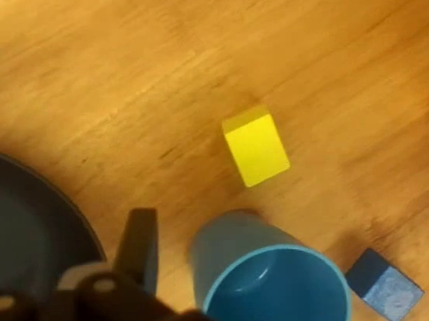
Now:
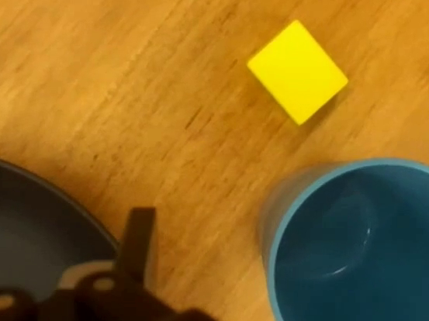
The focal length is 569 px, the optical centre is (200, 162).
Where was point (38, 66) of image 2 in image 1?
[60, 78]
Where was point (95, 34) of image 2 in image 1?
[113, 67]
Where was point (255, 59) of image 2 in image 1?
[229, 127]
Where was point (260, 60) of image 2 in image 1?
[235, 134]
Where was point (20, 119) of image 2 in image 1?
[33, 115]
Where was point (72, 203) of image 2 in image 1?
[80, 214]
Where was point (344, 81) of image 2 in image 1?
[288, 165]
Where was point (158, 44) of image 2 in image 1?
[159, 89]
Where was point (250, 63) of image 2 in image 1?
[227, 134]
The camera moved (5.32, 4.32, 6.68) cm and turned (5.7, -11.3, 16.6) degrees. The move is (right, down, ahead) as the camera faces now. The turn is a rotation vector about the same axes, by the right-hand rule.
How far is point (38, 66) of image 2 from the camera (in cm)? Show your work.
In image 1: (60, 78)
Lens distortion: small
With the camera's turn undone = (60, 78) rotated by (-5.7, 11.3, -16.6) degrees = (165, 162)
Shift in x = 165 - 38 = 127 px
Pixels from centre = 165 - 200 = -35 px
Depth = (focal length * move right - pixels from centre * move ahead) / shift = (569 * 5.32 - (-35) * 6.68) / 127 = (3027.08 - (-233.8)) / 127 = 3260.88 / 127 = 25.7 cm
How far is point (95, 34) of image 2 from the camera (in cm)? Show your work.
In image 1: (113, 67)
Lens distortion: small
With the camera's turn undone = (113, 67) rotated by (-5.7, 11.3, -16.6) degrees = (210, 137)
Shift in x = 210 - 95 = 115 px
Pixels from centre = 210 - 200 = 10 px
Depth = (focal length * move right - pixels from centre * move ahead) / shift = (569 * 5.32 - 10 * 6.68) / 115 = (3027.08 - 66.8) / 115 = 2960.28 / 115 = 25.7 cm
